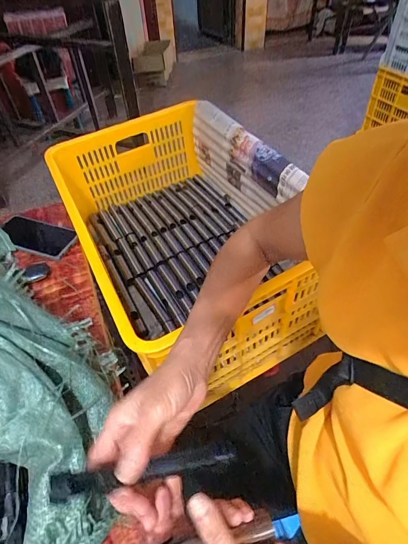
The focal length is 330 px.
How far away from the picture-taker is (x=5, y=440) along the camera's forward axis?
0.324 m

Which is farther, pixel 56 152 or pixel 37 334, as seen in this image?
pixel 56 152

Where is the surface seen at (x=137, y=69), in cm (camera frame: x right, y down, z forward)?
(-47.0, -143.0, 235.3)

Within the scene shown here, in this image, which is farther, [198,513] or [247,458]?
[247,458]

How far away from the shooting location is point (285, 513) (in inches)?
19.48

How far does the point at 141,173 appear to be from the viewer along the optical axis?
35.95 inches

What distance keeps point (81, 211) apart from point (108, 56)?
3.940 feet

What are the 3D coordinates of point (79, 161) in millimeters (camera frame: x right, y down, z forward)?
(-300, -266, 805)

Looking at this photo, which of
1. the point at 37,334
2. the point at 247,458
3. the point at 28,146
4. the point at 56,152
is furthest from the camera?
the point at 28,146

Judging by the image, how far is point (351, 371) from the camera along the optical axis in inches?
11.81

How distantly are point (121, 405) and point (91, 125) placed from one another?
8.198ft

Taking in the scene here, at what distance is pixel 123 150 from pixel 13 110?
167.6 centimetres

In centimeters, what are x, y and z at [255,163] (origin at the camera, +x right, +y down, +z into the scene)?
(10.5, -22.3, 68.7)

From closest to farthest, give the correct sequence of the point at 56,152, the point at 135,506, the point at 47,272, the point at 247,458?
the point at 135,506, the point at 247,458, the point at 47,272, the point at 56,152

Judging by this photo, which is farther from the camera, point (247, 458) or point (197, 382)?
point (247, 458)

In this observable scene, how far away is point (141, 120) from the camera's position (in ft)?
2.628

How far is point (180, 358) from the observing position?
0.309m

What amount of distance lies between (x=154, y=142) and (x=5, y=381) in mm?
696

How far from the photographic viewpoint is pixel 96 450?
0.268 meters

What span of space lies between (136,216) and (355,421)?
0.733 m

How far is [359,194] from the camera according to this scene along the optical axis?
24.7cm

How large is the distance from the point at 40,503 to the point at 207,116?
30.91 inches

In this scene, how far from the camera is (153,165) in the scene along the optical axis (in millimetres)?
906
